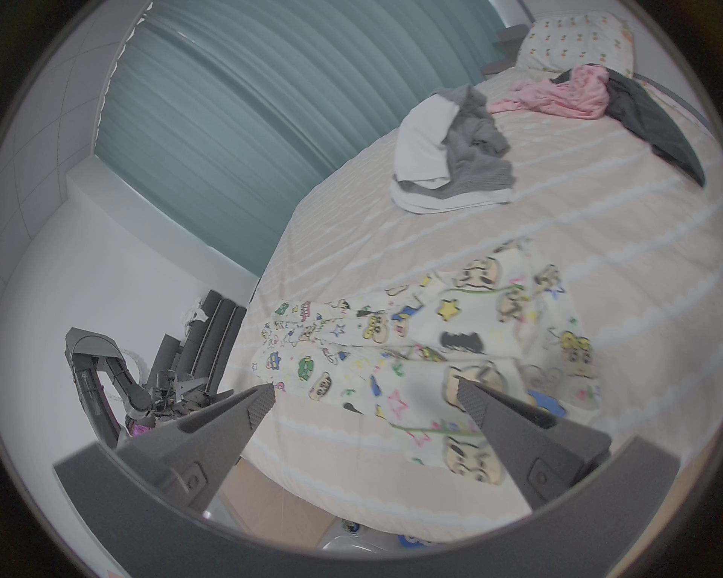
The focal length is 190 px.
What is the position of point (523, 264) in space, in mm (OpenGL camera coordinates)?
(149, 23, -146)

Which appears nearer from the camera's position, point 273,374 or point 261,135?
point 273,374

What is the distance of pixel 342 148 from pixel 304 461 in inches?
64.20

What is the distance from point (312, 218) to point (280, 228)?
3.739 ft

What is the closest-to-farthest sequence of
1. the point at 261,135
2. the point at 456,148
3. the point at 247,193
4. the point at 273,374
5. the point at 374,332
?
the point at 374,332 < the point at 456,148 < the point at 273,374 < the point at 261,135 < the point at 247,193

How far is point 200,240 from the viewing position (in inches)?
71.40

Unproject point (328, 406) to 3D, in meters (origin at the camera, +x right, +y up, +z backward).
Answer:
(-0.048, -0.176, -0.264)

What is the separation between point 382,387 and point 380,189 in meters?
0.53

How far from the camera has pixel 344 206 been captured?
2.172ft

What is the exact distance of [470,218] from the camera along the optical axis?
0.907ft

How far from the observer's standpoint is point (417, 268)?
0.30 metres

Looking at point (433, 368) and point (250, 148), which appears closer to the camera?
point (433, 368)

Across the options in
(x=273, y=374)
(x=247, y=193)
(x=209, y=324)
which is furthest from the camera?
(x=209, y=324)

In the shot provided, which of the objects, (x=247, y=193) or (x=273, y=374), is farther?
(x=247, y=193)

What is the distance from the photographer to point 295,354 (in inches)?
14.29

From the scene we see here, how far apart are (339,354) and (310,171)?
1.53m

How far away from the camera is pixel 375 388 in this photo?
213 mm

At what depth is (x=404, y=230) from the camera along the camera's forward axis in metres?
0.37

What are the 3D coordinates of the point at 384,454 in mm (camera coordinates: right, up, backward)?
(27, -188, -180)

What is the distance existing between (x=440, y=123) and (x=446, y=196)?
0.496 feet

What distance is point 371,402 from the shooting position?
212 millimetres

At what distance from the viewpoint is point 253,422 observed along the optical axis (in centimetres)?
6.9

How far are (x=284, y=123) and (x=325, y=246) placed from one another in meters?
1.23
